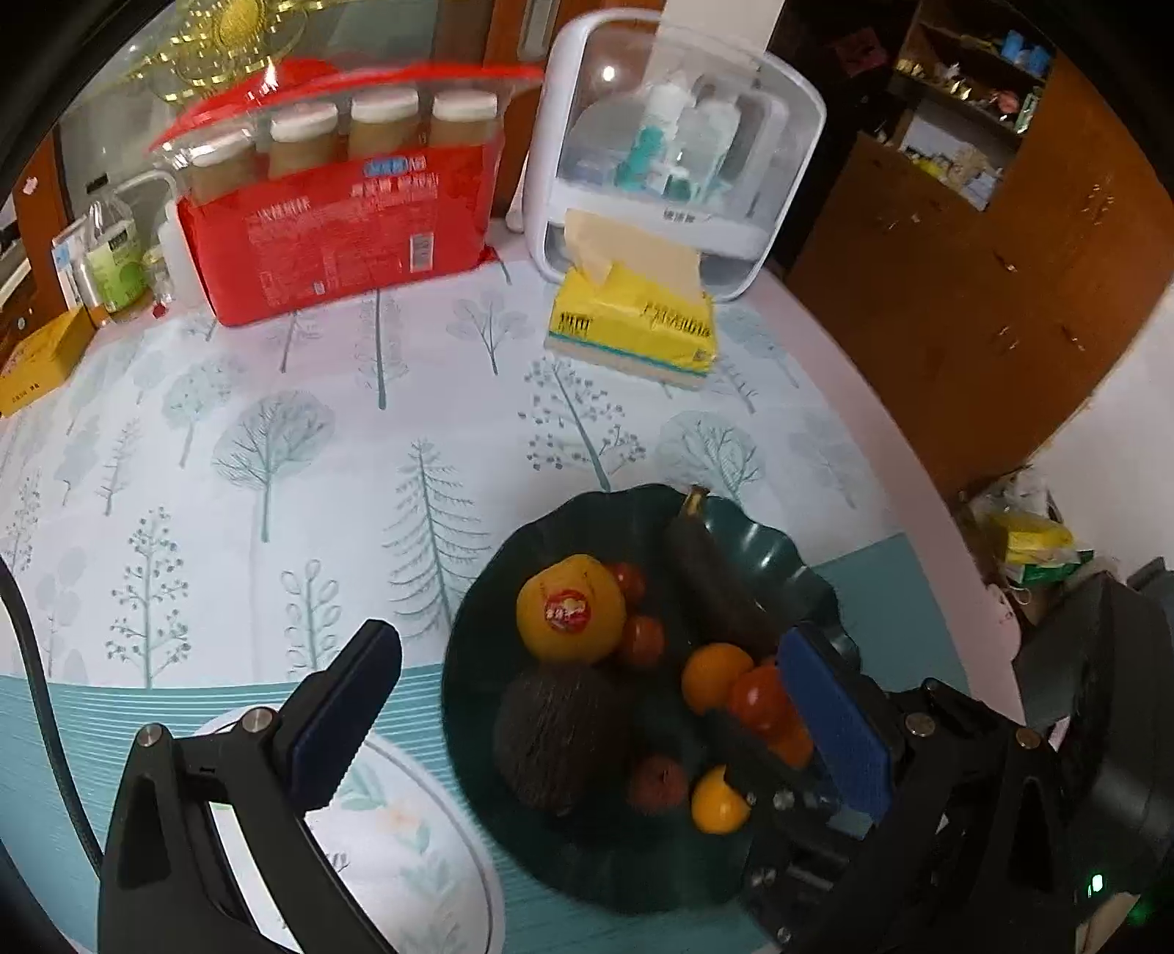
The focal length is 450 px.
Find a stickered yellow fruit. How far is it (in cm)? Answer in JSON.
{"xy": [569, 607], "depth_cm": 19.1}
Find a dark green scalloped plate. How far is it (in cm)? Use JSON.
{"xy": [621, 859], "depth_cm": 16.6}
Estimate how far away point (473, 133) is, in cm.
27.2
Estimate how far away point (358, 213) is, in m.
0.283
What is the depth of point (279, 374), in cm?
29.5
